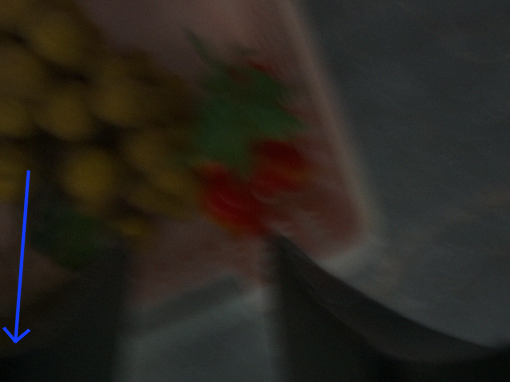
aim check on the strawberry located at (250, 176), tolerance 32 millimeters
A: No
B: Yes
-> A
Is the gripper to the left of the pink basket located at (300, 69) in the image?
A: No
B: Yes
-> B
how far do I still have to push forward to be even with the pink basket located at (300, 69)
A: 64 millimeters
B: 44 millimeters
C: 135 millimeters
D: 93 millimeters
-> D
